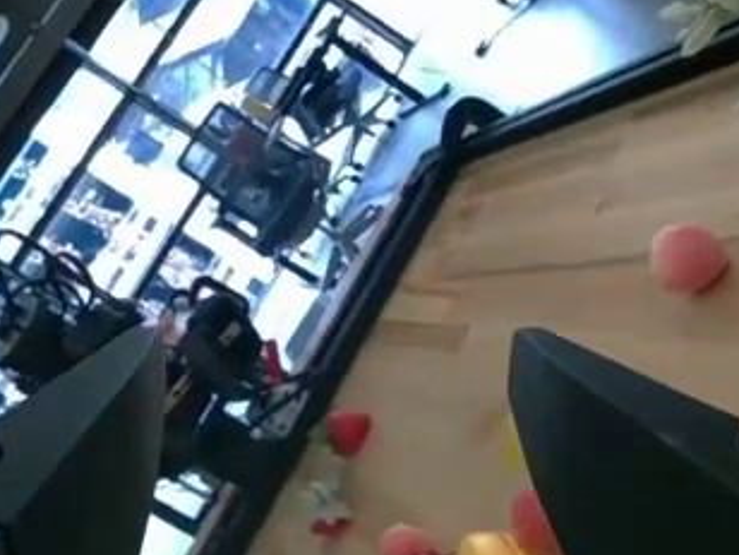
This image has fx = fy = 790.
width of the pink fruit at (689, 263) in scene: 3.1 centimeters
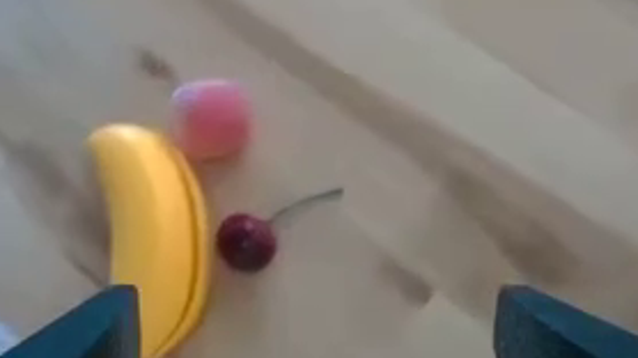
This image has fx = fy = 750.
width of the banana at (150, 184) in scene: 3.7 centimeters
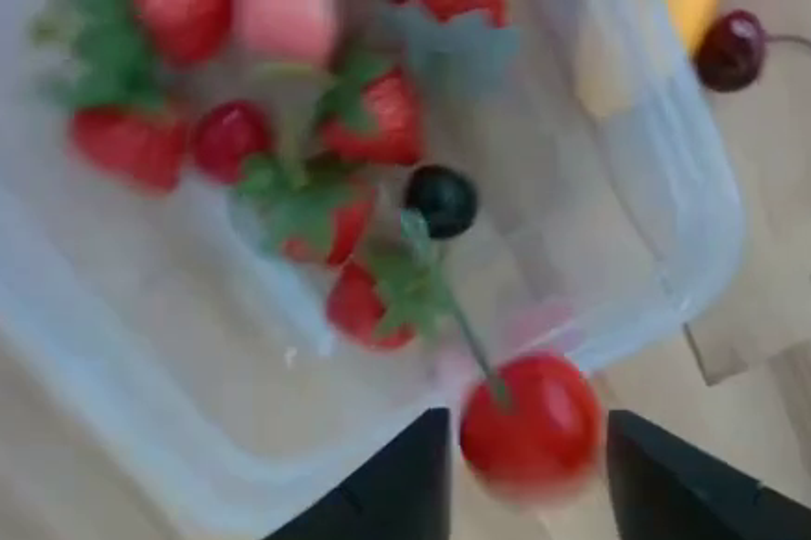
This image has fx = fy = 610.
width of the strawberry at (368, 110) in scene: 2.9 centimeters
